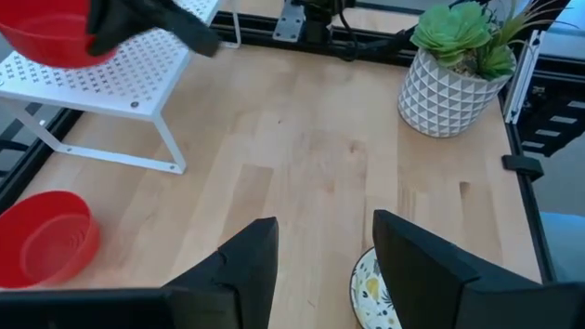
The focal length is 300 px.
Camera-to-point at [391, 252] range?
[A] 8.8 cm
[B] 6.2 cm
[C] 12.6 cm
Answer:
[A]
Which of the point at [209, 101] and the point at [123, 100] is the camera farther from?
[A] the point at [123, 100]
[B] the point at [209, 101]
Answer:
[B]
I want to know how far the point at [305, 71] is from the camera.
[A] 57.8 cm
[B] 118.3 cm
Answer:
[A]
How far away does the point at [302, 117] sit from the point where this was shot?
[A] 51.3 cm
[B] 92.0 cm
[C] 165.0 cm
Answer:
[A]
Let me know the depth of the point at [96, 208].
[A] 22.0 cm
[B] 41.6 cm
Answer:
[B]
For this image, determine the depth of the point at [297, 286].
[A] 6.0 cm
[B] 36.5 cm
[C] 20.0 cm
[D] 10.9 cm
Answer:
[B]
How far do you reckon the point at [209, 101] is from the point at [391, 252]?
[A] 49.3 cm
[B] 178.8 cm
[C] 93.9 cm
Answer:
[A]
